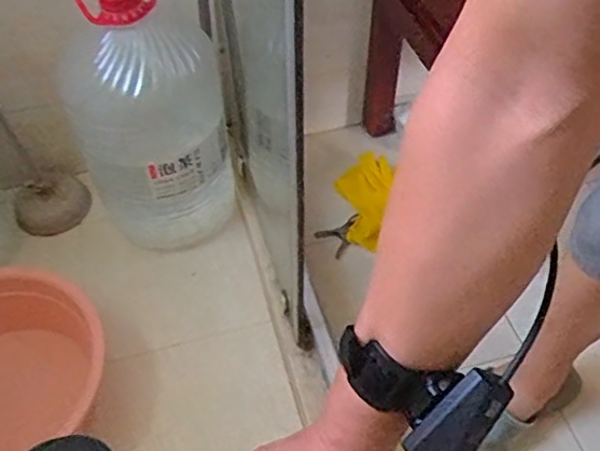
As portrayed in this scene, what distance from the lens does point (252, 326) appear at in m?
1.04

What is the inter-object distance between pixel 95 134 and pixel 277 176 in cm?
30.8

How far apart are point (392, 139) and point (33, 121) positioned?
728mm

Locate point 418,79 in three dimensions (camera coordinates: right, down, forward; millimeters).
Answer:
(243, -300, 1278)

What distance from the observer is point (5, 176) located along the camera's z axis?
1171 mm

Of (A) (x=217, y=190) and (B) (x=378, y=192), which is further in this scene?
(B) (x=378, y=192)

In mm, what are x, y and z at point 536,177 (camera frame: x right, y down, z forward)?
(123, -25, 326)

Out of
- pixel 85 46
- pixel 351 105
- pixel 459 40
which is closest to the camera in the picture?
pixel 459 40

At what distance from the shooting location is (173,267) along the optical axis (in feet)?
3.65

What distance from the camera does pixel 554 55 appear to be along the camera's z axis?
286 millimetres

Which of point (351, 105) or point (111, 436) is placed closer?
point (111, 436)

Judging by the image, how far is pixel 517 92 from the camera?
31.0cm

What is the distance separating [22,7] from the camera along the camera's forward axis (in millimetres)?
994

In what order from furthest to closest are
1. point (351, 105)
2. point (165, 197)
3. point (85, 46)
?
point (351, 105), point (85, 46), point (165, 197)

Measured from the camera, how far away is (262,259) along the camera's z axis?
1045 mm

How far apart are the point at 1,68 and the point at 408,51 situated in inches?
29.34

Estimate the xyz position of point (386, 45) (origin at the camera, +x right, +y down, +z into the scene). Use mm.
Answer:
(166, -345, 1194)

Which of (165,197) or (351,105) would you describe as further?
(351,105)

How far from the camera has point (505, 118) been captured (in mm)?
319

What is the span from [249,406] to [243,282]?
0.23 meters

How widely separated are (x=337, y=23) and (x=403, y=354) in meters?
0.92

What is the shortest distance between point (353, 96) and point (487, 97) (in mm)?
1021

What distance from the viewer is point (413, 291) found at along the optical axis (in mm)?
368
